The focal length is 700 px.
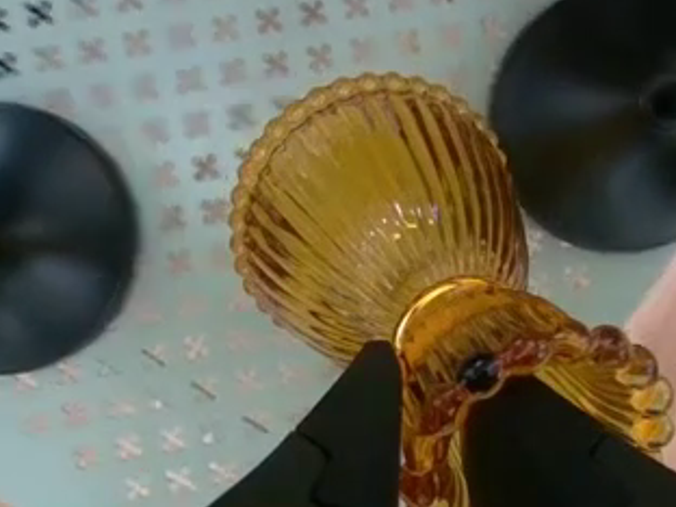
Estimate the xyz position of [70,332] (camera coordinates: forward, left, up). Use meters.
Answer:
(0.177, 0.066, -0.020)

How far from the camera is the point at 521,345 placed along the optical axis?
88mm

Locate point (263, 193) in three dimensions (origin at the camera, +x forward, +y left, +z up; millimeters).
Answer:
(123, 13, 10)

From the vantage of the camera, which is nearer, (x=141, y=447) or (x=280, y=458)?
(x=280, y=458)

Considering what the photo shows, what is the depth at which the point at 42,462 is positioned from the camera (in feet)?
0.618

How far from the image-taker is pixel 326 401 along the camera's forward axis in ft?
0.272

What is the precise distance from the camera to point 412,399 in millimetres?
93

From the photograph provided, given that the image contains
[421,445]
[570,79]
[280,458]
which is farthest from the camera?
[570,79]

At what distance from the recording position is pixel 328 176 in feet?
0.390

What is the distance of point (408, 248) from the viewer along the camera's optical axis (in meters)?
0.112

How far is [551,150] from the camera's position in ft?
0.558

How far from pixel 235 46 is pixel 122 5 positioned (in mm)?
30

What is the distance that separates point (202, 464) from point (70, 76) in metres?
0.106

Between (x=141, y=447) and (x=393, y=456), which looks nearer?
(x=393, y=456)

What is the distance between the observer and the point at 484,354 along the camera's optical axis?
9.1 cm

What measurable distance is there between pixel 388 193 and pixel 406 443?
1.66 inches

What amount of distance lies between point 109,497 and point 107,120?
99mm
